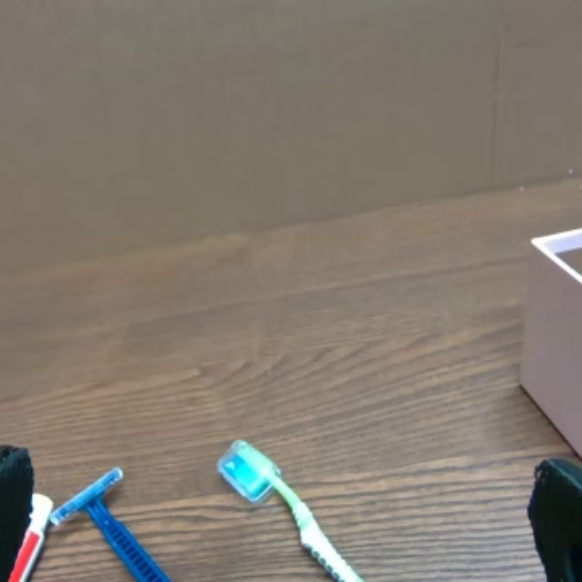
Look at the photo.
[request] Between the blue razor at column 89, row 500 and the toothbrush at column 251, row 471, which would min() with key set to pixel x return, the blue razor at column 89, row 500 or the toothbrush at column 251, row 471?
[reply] the blue razor
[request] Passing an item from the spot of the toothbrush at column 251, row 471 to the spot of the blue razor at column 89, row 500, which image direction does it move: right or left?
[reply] left
